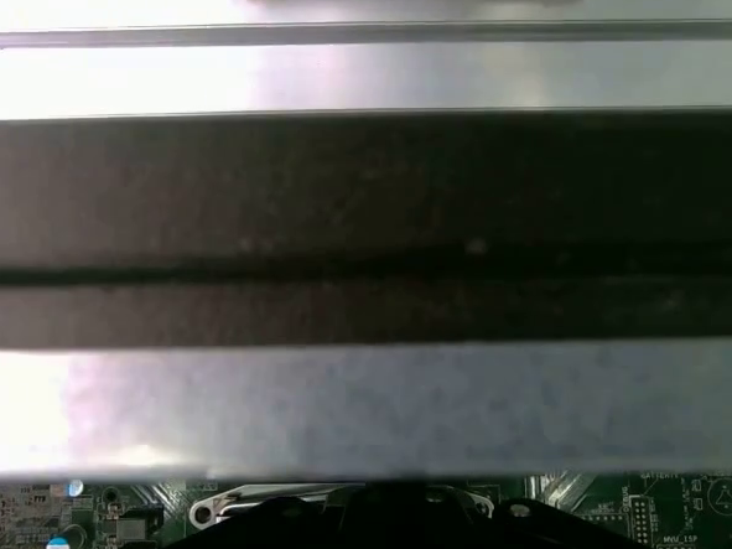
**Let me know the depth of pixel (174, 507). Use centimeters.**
16.5

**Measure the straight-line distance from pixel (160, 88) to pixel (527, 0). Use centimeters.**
16.2

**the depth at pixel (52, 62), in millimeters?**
207

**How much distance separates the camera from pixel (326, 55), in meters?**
0.210

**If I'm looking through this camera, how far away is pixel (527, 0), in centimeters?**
21.1

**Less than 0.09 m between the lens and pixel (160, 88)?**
nope

